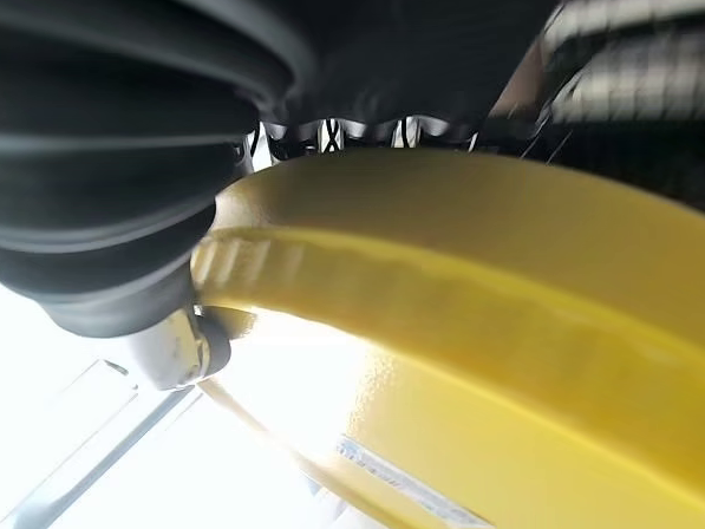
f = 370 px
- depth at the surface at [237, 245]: 0.085m
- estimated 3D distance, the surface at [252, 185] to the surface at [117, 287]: 0.044m
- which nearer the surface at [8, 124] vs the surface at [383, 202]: the surface at [8, 124]
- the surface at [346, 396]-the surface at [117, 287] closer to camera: the surface at [117, 287]
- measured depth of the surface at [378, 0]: 0.058m
